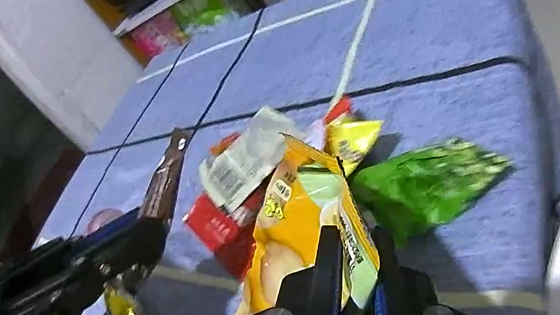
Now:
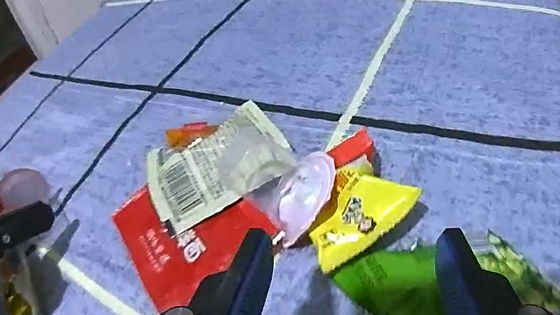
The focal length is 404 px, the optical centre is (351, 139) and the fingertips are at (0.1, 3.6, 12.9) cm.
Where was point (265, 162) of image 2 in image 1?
[282, 141]
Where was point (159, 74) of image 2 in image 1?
[196, 116]
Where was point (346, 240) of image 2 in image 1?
[344, 171]
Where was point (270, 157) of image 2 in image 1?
[284, 136]
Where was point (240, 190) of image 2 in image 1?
[269, 165]
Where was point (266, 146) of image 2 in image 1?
[281, 130]
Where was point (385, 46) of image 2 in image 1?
[358, 37]
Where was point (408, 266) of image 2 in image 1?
[383, 171]
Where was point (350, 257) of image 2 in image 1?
[346, 178]
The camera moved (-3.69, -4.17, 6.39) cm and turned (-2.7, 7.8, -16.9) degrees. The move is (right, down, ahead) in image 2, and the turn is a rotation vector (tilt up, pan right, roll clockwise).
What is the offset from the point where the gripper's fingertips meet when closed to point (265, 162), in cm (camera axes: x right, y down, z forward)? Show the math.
In image 1: (282, 141)
Lens distortion: small
Corrected for the turn = (282, 141) rotated by (2.7, -7.8, 16.9) degrees = (230, 93)
Disparity in y = 93 - 162 = -69 px
Pixels from centre = 93 - 139 = -46 px
Depth = (focal length * move down - pixels from centre * move ahead) / disparity = (404 * (-4.17) - (-46) * 6.39) / (-69) = (-1684.68 - (-293.94)) / (-69) = -1390.74 / (-69) = 20.2 cm
Right of the camera = (x - centre x) * depth / focal length = (265 - 351) * 20.2 / 404 = -4.3 cm
Down from the camera = (y - centre y) * depth / focal length = (162 - 139) * 20.2 / 404 = 1.1 cm
From the fingertips = (right, down, depth) - fingertips = (-4.3, 1.1, 20.2) - (0.1, 3.6, 12.9) = (-4.4, -2.5, 7.3) cm
Would the fingertips close on that exact spot? no
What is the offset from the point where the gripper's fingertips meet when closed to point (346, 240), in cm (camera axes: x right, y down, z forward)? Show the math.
In image 1: (344, 171)
Lens distortion: small
Corrected for the turn = (344, 171) rotated by (2.7, -7.8, 16.9) degrees = (283, 141)
Disparity in y = 141 - 240 = -99 px
Pixels from centre = 141 - 139 = 2 px
Depth = (focal length * move down - pixels from centre * move ahead) / disparity = (404 * (-4.17) - 2 * 6.39) / (-99) = (-1684.68 - 12.78) / (-99) = -1697.46 / (-99) = 17.1 cm
Right of the camera = (x - centre x) * depth / focal length = (346 - 351) * 17.1 / 404 = -0.2 cm
Down from the camera = (y - centre y) * depth / focal length = (240 - 139) * 17.1 / 404 = 4.3 cm
From the fingertips = (right, down, depth) - fingertips = (-0.2, 4.3, 17.1) - (0.1, 3.6, 12.9) = (-0.3, 0.7, 4.2) cm
Would the fingertips close on that exact spot? no
